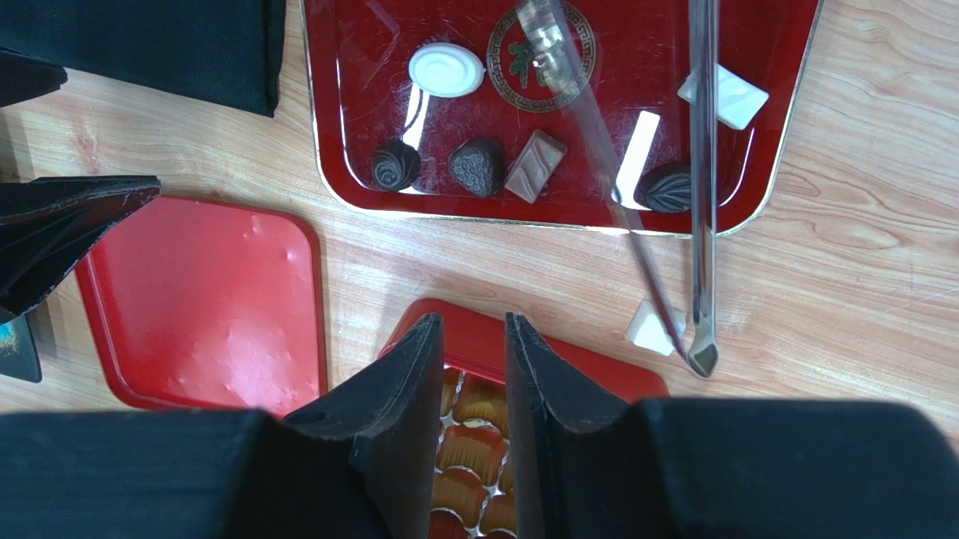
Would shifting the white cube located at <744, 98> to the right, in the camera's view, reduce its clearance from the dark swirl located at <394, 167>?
no

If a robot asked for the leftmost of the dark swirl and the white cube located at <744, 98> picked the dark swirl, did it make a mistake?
no

